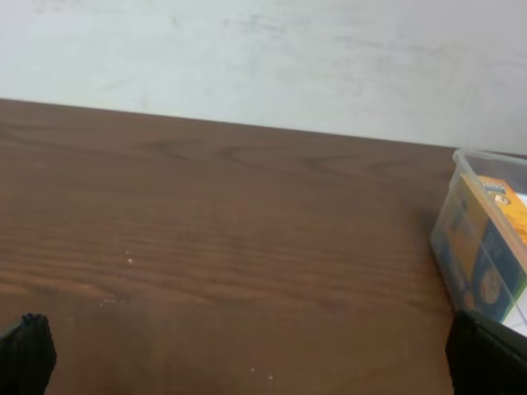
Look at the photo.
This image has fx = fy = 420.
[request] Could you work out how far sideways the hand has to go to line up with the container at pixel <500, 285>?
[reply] right 18.6 centimetres
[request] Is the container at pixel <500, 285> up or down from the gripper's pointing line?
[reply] down
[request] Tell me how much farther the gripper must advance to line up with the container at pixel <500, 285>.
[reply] 16.3 centimetres
